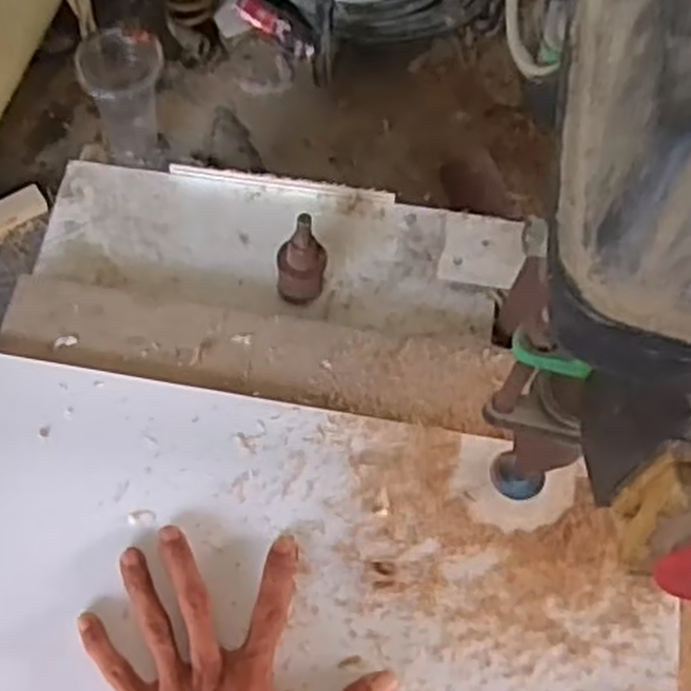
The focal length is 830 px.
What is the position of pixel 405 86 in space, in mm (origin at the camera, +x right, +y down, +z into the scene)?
(59, -288, 1042)

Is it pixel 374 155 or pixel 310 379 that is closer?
pixel 310 379

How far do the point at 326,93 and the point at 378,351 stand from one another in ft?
1.688

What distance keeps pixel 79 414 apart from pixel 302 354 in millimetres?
161

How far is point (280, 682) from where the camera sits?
1.556 ft

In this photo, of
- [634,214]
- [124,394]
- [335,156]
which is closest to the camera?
[634,214]

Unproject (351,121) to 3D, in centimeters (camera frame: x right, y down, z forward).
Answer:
(-0.1, -24.6, 101.0)

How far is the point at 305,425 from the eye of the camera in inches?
21.91

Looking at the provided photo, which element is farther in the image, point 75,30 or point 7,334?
point 75,30

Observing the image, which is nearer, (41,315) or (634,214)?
(634,214)

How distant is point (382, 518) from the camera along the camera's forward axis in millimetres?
529

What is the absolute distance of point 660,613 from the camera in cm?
51.6

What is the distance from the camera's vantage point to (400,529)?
1.726 ft

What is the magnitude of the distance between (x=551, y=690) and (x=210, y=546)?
22.2 centimetres

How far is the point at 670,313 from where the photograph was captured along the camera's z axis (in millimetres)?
247

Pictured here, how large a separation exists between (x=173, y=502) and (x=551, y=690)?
10.11 inches

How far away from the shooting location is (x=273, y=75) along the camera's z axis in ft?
3.412

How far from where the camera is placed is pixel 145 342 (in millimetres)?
585

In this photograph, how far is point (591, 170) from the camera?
0.273 metres

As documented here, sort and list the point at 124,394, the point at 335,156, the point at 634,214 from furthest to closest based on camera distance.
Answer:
the point at 335,156 → the point at 124,394 → the point at 634,214

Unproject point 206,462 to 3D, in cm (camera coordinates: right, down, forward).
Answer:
(-9.2, 7.8, 53.8)

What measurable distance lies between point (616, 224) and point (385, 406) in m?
0.341

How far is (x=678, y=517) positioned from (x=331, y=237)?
16.46 inches
